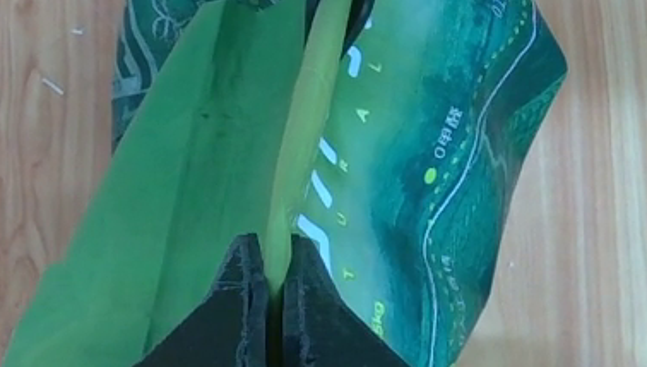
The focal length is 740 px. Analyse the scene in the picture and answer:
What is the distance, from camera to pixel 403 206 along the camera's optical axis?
20.0 centimetres

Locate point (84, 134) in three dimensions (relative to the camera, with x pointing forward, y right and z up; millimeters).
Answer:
(327, -108, 22)

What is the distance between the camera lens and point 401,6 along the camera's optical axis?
0.642ft

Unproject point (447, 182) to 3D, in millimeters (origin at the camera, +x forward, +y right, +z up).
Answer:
(212, 35, 0)

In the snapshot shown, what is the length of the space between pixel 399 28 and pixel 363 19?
4.2cm

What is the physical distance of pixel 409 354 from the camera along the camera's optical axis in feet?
0.59

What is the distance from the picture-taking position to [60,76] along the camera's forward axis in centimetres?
32.9

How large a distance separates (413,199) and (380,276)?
0.101 feet

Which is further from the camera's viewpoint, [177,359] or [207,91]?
[207,91]

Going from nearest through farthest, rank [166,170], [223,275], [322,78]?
[223,275], [322,78], [166,170]

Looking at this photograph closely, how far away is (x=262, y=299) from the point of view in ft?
0.36

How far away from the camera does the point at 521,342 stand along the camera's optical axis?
0.33 meters

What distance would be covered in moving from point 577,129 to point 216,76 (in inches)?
7.78

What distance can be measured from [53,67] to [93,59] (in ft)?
0.06

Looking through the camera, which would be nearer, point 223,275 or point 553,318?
point 223,275

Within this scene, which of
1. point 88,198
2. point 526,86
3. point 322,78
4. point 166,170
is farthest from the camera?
point 88,198

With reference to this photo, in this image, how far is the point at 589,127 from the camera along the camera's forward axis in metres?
0.33

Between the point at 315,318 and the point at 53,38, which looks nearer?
the point at 315,318

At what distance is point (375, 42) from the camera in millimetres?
190

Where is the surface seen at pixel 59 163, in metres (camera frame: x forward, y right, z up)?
(0.326, -0.119, 0.009)

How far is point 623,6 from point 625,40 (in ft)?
0.05

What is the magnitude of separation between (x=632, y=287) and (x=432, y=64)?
0.596ft

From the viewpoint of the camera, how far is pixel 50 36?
12.99 inches
